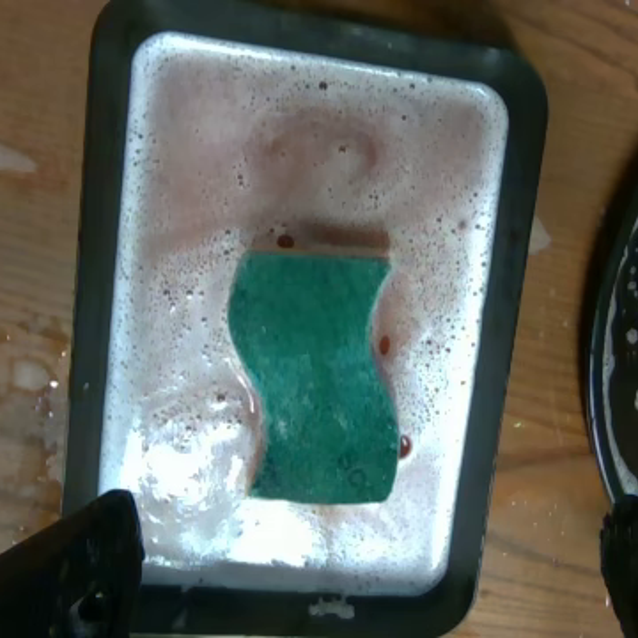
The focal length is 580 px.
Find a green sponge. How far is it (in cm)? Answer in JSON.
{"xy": [303, 295], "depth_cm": 25.3}
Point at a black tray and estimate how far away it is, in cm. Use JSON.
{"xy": [201, 610], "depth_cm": 27.0}
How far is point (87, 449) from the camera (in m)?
0.253
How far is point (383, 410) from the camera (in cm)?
26.3
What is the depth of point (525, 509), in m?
0.312
